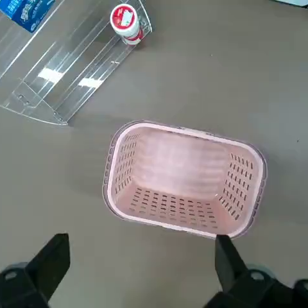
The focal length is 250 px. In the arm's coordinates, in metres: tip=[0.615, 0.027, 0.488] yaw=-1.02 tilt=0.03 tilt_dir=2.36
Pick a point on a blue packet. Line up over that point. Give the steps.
Blue packet: pixel (21, 10)
Going straight down, the gripper lands at: (161, 152)
Error right in the picture ≈ -0.202 m
Error up in the picture ≈ 0.242 m
Picture right, in the arm's axes = (cos(yaw), sin(yaw)) = (cos(-1.02), sin(-1.02)) = (0.523, -0.852)
Picture up, in the arm's axes = (-sin(yaw), cos(yaw)) = (0.852, 0.523)
Move = error right × picture right + error up × picture up = -0.202 × (0.523, -0.852) + 0.242 × (0.852, 0.523) = (0.101, 0.299) m
Target = tip + move = (0.615, 0.027) + (0.101, 0.299) = (0.716, 0.326) m
Distance to move = √(0.101² + 0.299²) = 0.316 m
Lined up to begin with (within 0.02 m)? 0.316 ≥ 0.02, so no
